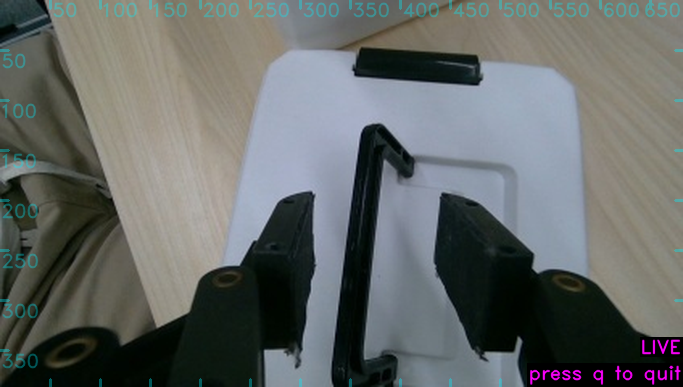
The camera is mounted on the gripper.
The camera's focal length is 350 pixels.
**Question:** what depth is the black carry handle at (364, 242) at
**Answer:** That's 0.134 m.

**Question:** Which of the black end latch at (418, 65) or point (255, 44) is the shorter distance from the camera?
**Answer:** The black end latch at (418, 65) is closer to the camera.

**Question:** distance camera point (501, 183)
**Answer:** Depth: 0.175 m.

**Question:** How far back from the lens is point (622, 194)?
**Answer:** 0.198 m.

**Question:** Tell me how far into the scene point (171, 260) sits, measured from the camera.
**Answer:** Somewhere near 0.202 m.

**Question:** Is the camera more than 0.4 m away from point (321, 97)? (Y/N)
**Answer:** N

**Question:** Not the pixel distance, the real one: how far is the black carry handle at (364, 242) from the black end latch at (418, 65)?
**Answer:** Roughly 0.109 m in a straight line.

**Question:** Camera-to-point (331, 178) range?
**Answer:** Its depth is about 0.180 m.

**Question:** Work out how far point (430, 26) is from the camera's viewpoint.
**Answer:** Approximately 0.234 m.

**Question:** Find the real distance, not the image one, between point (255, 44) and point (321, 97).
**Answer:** Approximately 0.082 m.

